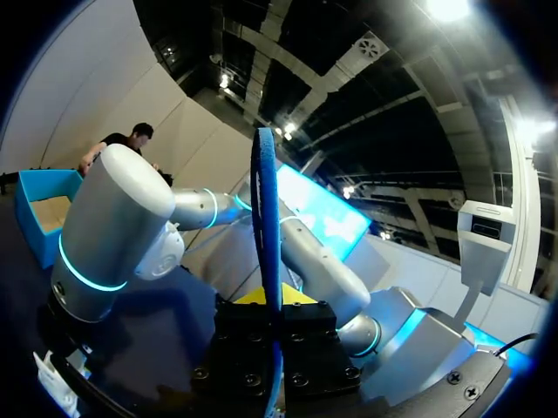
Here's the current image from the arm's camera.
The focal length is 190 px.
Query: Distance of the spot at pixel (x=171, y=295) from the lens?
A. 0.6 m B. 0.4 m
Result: A.
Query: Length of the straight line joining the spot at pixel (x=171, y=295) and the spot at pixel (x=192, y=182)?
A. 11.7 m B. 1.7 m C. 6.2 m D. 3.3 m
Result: B.
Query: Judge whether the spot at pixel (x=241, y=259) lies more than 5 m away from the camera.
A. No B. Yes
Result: A.
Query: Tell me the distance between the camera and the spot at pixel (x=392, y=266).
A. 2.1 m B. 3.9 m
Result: A.
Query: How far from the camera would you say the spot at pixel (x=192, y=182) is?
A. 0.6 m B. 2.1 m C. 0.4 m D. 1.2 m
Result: B.
